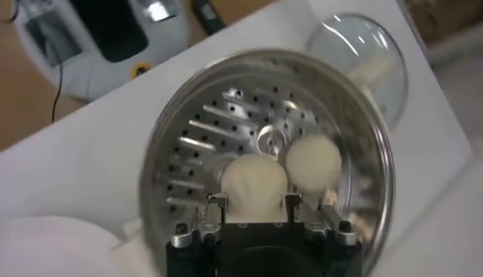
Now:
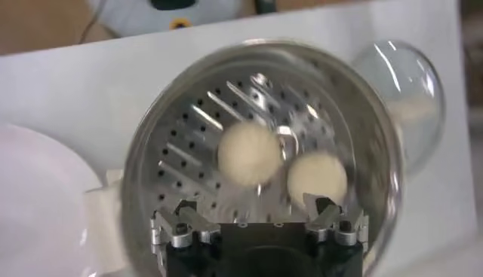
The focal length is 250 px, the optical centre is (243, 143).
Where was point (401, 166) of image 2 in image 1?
[380, 122]
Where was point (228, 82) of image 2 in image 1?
[204, 105]
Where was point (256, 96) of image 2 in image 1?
[233, 109]
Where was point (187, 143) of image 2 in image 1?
[186, 172]
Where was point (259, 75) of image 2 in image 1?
[230, 89]
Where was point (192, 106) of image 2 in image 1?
[179, 138]
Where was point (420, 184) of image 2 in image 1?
[410, 130]
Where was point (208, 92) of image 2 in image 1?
[190, 120]
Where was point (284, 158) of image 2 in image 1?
[277, 152]
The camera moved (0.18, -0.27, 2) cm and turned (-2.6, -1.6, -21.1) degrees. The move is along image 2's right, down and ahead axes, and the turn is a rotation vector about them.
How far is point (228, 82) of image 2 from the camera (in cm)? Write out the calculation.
Same point in image 1: (204, 105)
Lens distortion: small
Without the rotation = (204, 105) rotated by (2.6, 1.6, 21.1) degrees = (229, 83)
Shift in x = 229 - 228 = 1 px, too small to triangulate
Estimated depth ≈ 29.5 cm
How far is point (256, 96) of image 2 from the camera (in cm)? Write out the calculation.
Same point in image 1: (233, 109)
Lens distortion: small
Without the rotation = (233, 109) rotated by (2.6, 1.6, 21.1) degrees = (255, 98)
Shift in y = 98 - 96 = 2 px, too small to triangulate
Estimated depth ≈ 30.5 cm
